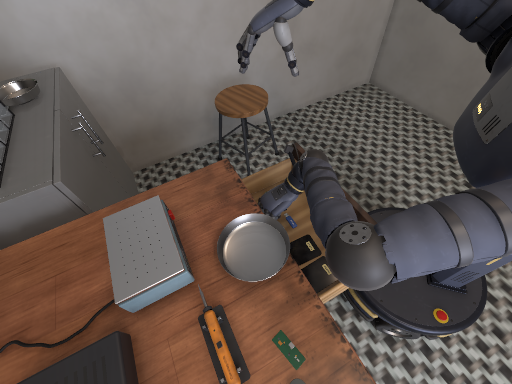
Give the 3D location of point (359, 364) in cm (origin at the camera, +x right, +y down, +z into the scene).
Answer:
(17.2, 28.7, 40.2)

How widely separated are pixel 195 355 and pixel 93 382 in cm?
15.3

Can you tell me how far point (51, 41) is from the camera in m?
1.102

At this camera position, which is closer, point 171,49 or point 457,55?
point 171,49

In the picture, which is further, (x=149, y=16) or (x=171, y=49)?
(x=171, y=49)

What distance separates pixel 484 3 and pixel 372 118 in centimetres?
154.9

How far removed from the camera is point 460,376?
0.956m

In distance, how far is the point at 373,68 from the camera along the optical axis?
7.264 feet

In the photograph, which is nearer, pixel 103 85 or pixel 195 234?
pixel 195 234

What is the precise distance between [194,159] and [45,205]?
119.2cm

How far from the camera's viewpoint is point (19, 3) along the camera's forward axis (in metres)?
0.982

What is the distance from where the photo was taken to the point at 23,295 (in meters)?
0.511

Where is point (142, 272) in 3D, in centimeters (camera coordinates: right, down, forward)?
(-20.9, 14.8, 44.5)

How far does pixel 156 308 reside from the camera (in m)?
0.478

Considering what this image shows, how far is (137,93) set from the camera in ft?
4.668

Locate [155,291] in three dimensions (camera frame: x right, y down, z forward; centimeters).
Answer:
(-18.7, 18.5, 45.0)

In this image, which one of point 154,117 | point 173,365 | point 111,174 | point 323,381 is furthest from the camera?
point 154,117

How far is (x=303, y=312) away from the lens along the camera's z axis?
456mm

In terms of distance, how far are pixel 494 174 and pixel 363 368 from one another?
432mm

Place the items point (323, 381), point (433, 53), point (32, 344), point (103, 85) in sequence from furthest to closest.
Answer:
point (433, 53), point (103, 85), point (32, 344), point (323, 381)

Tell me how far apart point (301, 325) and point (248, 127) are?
174.7 centimetres

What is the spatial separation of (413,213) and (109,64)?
1525 millimetres

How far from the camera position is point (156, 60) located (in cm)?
135.2
